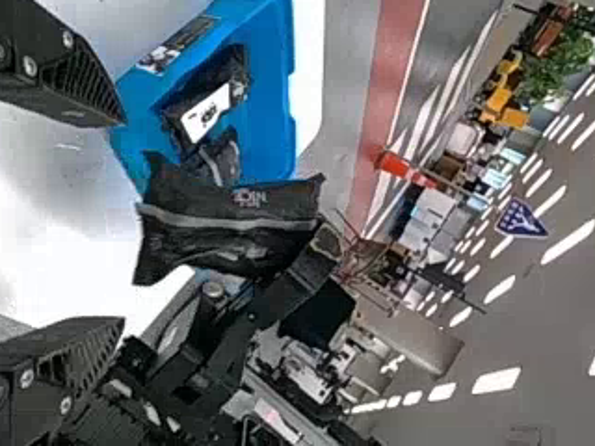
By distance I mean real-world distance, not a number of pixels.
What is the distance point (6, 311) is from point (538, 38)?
34.666 feet

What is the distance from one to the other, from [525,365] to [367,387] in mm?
3464

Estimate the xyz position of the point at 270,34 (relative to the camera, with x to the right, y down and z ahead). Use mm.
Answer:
(-30, -205, 434)

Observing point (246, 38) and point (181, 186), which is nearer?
point (181, 186)

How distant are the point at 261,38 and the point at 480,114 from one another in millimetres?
9554

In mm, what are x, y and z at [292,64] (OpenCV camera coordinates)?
(-7, -190, 479)

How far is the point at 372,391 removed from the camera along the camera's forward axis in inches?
295.14

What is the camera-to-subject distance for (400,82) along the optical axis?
3.94m

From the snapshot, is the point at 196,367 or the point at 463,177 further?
the point at 463,177

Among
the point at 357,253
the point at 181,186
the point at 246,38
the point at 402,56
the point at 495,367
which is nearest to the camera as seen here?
the point at 181,186

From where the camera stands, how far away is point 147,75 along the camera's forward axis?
0.34 m

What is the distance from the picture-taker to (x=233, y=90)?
450 mm

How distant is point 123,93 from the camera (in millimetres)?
341

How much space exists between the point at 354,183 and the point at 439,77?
186.8 centimetres

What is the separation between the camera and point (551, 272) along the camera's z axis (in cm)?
536.2

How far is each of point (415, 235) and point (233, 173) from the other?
8.15 meters

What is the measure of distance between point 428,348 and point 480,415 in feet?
6.66

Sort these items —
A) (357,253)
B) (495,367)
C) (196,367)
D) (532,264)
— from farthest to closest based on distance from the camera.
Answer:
(532,264), (495,367), (357,253), (196,367)

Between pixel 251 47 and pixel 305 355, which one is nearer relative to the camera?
pixel 251 47

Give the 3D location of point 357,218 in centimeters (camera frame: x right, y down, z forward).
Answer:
(82.5, -6.5, 572.0)

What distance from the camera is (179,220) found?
0.25m

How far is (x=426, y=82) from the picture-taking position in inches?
187.83

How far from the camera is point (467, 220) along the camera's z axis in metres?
8.73
